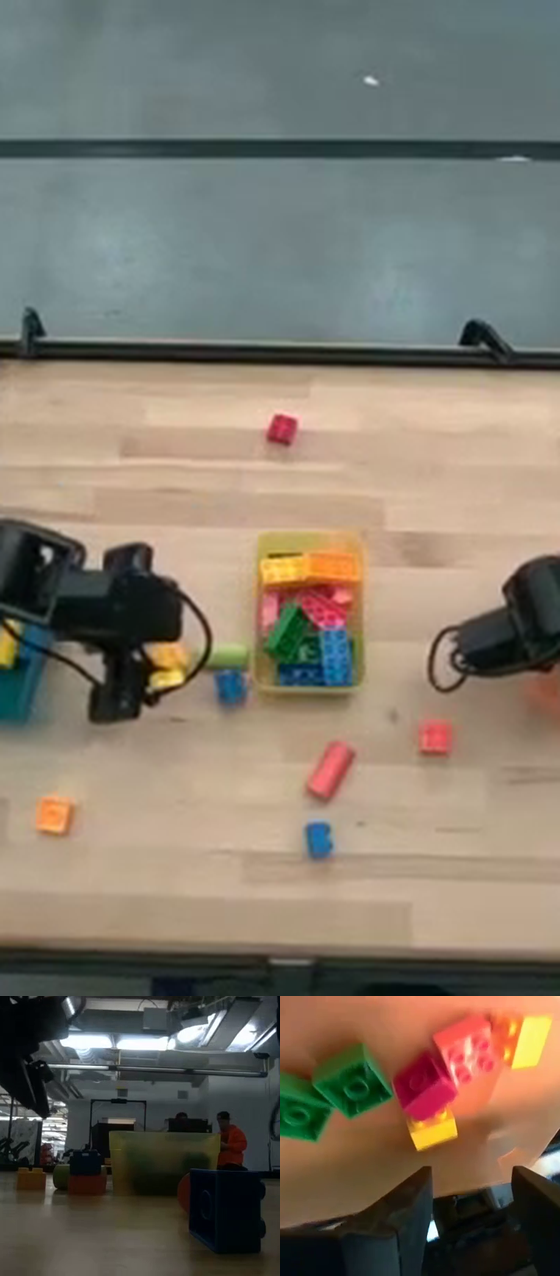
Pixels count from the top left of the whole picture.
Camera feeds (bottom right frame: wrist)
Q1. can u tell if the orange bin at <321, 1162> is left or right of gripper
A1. Left

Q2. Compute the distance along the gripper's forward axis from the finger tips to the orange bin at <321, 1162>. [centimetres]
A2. Around 8.3cm

